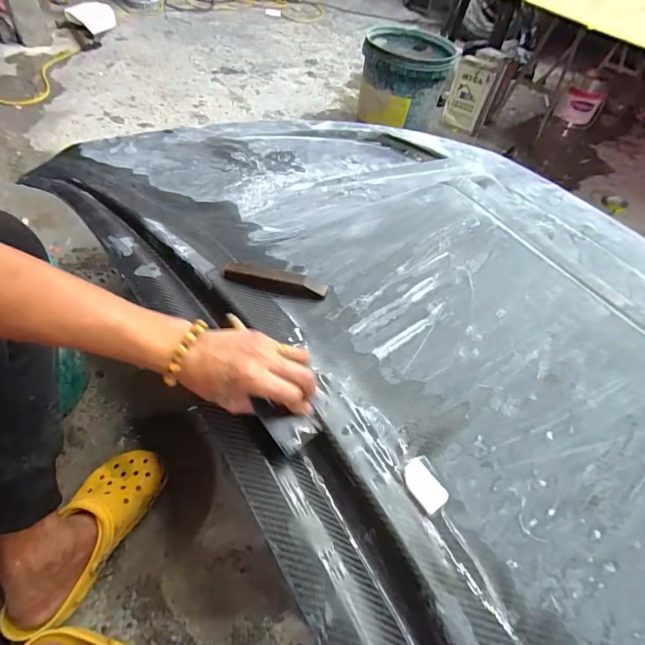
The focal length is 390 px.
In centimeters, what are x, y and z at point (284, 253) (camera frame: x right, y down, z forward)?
(-5.5, -10.0, 56.8)

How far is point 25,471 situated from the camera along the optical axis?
455 mm

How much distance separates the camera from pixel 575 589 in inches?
13.47

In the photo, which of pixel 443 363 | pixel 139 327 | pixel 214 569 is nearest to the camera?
pixel 139 327

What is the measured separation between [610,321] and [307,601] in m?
0.459

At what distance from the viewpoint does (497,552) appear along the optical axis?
1.178 feet

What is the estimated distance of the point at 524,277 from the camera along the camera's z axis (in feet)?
1.697

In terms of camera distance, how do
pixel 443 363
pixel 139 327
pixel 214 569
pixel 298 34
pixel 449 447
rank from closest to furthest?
pixel 139 327 < pixel 449 447 < pixel 443 363 < pixel 214 569 < pixel 298 34

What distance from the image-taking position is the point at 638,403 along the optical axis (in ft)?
1.382

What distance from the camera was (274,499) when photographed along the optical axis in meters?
0.378

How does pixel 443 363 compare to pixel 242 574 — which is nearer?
pixel 443 363

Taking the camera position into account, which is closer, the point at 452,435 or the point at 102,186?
the point at 452,435

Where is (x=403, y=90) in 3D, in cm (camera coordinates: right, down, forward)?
(26.2, -74.8, 126.6)

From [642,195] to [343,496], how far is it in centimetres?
175.9

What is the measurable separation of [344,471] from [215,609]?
0.367 metres

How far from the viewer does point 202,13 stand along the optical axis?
212.3 centimetres

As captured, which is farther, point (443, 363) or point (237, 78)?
point (237, 78)

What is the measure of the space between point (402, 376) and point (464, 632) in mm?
234

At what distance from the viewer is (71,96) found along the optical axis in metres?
1.411

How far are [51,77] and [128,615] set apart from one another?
1.761 metres

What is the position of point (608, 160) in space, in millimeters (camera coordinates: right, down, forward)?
(1199, -678, 1646)

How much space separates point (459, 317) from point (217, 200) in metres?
0.425

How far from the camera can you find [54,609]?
49.9cm
